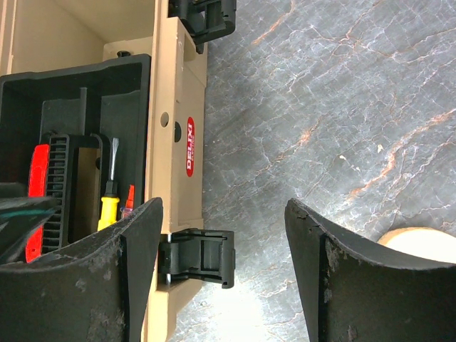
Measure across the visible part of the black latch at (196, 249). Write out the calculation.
True size ≈ 4.9 cm
Edges: (195, 279), (198, 229)
Size in the image = √((198 - 195)² + (279 - 229)²) = 50 px
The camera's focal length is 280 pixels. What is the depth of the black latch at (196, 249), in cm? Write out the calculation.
Distance = focal length × true size / size in the image = 280 × 4.9 / 50 = 27.4 cm
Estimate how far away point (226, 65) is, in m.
0.438
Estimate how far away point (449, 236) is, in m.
0.301
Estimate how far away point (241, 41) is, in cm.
43.5
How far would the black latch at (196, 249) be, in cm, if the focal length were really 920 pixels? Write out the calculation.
Distance = focal length × true size / size in the image = 920 × 4.9 / 50 = 90.2 cm
